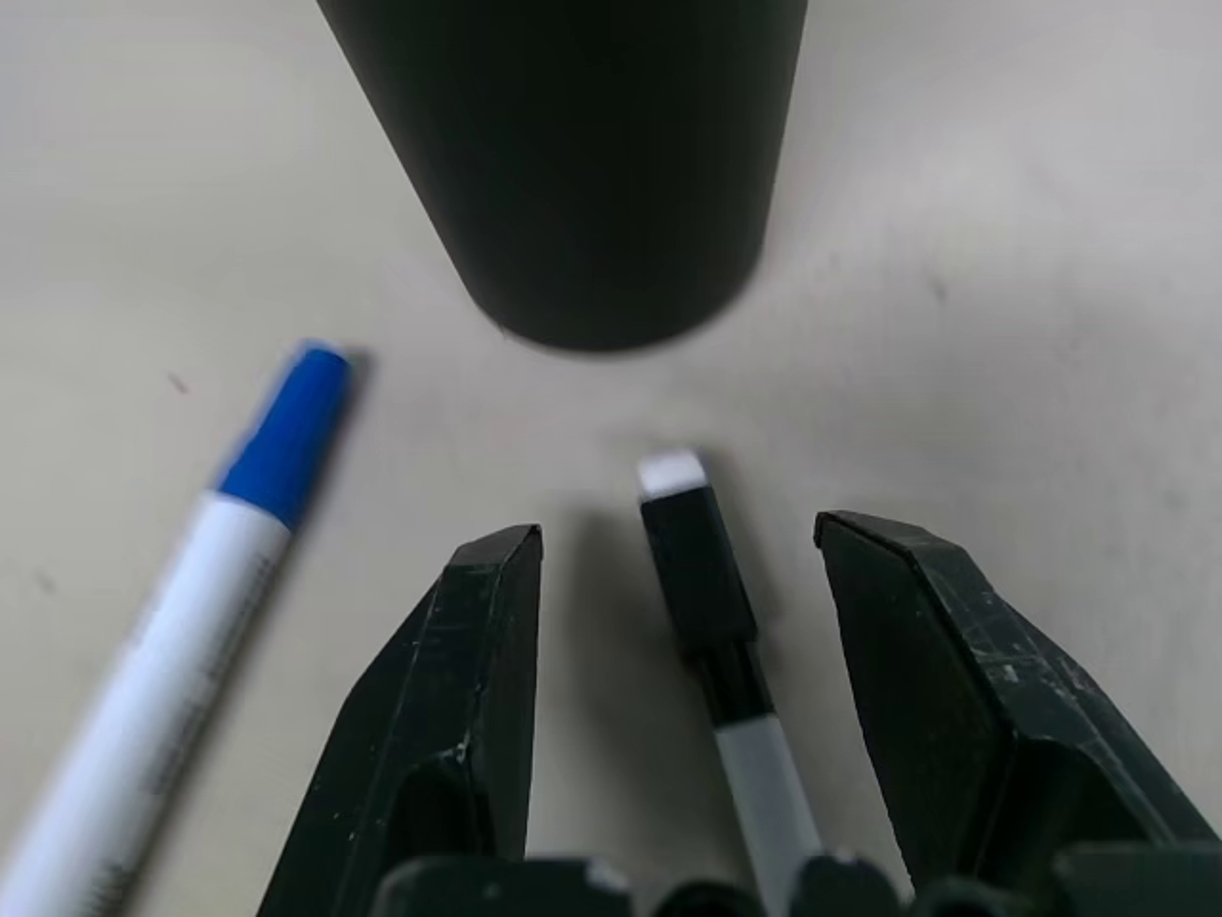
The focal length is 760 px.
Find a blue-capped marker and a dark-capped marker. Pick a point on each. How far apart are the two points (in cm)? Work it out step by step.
Blue-capped marker: pixel (191, 633), depth ≈ 11.3 cm
Dark-capped marker: pixel (703, 614), depth ≈ 11.0 cm
Difference in the image plane ≈ 7.7 cm
Depth difference = 11.3 - 11.0 = 0.3 cm
Total distance = √(difference in the image plane² + depth difference²) = √(7.7² + 0.3²) = 7.7 cm
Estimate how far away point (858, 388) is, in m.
0.133
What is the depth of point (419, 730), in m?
0.064
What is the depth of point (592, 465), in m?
0.130
